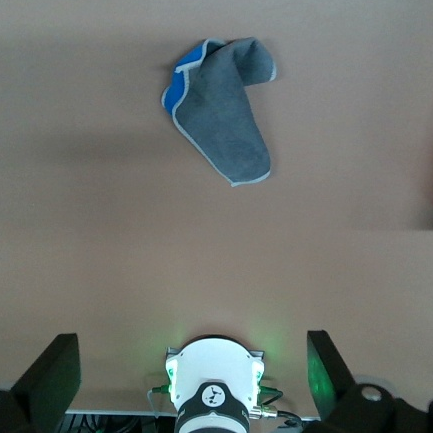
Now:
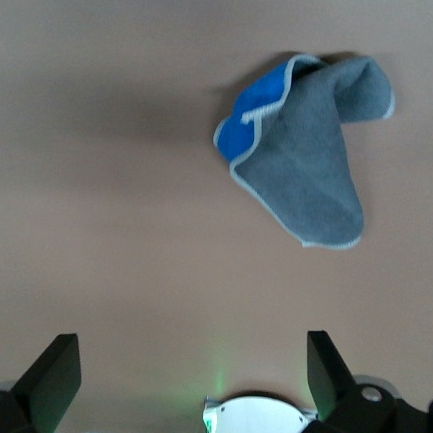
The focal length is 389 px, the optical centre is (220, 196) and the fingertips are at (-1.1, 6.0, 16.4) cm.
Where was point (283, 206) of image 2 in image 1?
[213, 150]
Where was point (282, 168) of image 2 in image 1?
[209, 121]
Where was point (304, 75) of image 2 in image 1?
[215, 51]
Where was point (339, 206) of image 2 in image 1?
[251, 148]
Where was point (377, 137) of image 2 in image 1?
[269, 95]
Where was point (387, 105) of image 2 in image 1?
[271, 70]
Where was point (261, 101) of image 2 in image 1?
[188, 61]
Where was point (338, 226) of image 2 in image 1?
[253, 163]
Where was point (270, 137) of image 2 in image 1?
[196, 87]
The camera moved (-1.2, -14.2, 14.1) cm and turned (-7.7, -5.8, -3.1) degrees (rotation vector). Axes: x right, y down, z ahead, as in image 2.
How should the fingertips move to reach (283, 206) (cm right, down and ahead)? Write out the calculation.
In image 1: (213, 150)
Lens distortion: small
Corrected for the turn = (213, 150) rotated by (7.7, 5.8, 3.1) degrees = (257, 96)
Shift in y = 96 - 206 = -110 px
Pixels from centre = 96 - 196 = -100 px
Depth = (focal length * move down - pixels from centre * move ahead) / shift = (389 * (-14.2) - (-100) * 14.1) / (-110) = (-5523.8 - (-1410)) / (-110) = -4113.8 / (-110) = 37.4 cm
Right of the camera = (x - centre x) * depth / focal length = (283 - 220) * 37.4 / 389 = 6.1 cm
Down from the camera = (y - centre y) * depth / focal length = (206 - 196) * 37.4 / 389 = 1.0 cm
From the fingertips = (right, down, depth) - fingertips = (6.1, 1.0, 37.4) - (-1.1, 6.0, 16.4) = (7.2, -5.0, 21.0) cm
If I closed now, would that point be between the fingertips? no
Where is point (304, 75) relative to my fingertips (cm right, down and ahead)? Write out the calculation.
In image 1: (215, 51)
Lens distortion: small
Corrected for the turn = (215, 51) rotated by (7.7, 5.8, 3.1) degrees = (265, -12)
Shift in y = -12 - 75 = -87 px
Pixels from centre = -12 - 196 = -208 px
Depth = (focal length * move down - pixels from centre * move ahead) / shift = (389 * (-14.2) - (-208) * 14.1) / (-87) = (-5523.8 - (-2932.8)) / (-87) = -2591 / (-87) = 29.8 cm
Right of the camera = (x - centre x) * depth / focal length = (304 - 220) * 29.8 / 389 = 6.4 cm
Down from the camera = (y - centre y) * depth / focal length = (75 - 196) * 29.8 / 389 = -9.3 cm
From the fingertips = (right, down, depth) - fingertips = (6.4, -9.3, 29.8) - (-1.1, 6.0, 16.4) = (7.5, -15.3, 13.4) cm
If I closed now, would that point be between the fingertips? no
